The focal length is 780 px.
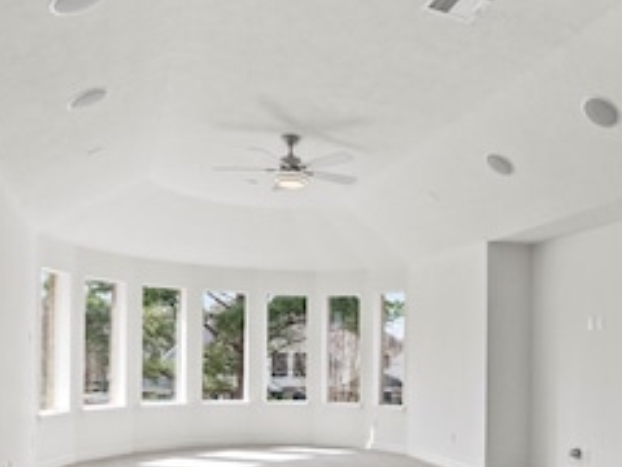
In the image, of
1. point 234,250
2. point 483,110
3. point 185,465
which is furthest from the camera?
point 234,250

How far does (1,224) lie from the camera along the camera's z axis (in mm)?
5939

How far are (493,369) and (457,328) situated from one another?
87cm

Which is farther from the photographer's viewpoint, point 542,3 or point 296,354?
point 296,354

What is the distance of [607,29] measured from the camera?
402 centimetres

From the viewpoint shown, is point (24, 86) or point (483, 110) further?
point (483, 110)

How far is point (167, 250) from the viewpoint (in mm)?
10247

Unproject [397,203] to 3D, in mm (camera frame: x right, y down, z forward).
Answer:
(925, -292, 8111)

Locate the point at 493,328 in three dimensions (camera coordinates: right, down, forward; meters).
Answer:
(1.83, 0.93, 7.57)

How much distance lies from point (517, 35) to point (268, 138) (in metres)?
2.80

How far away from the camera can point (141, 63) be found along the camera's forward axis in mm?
4744

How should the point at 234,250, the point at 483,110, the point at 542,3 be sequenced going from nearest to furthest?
the point at 542,3, the point at 483,110, the point at 234,250

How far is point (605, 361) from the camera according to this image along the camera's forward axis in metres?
6.41

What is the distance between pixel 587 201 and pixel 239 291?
6.08 metres

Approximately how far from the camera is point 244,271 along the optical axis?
11.0 metres

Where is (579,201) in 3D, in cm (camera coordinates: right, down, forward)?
(209, -26, 589)

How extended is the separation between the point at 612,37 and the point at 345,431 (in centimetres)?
747

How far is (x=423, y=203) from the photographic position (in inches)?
304

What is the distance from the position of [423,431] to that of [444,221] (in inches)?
106

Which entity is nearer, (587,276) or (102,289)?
(587,276)

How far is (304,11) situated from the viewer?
4257mm

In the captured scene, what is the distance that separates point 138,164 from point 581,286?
4142 millimetres

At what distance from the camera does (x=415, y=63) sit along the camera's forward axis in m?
4.83
